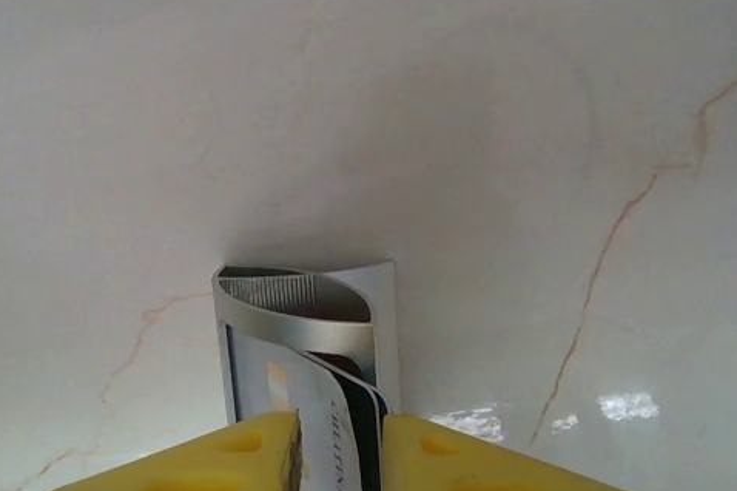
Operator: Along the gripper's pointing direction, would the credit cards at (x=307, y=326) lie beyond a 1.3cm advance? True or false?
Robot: True.
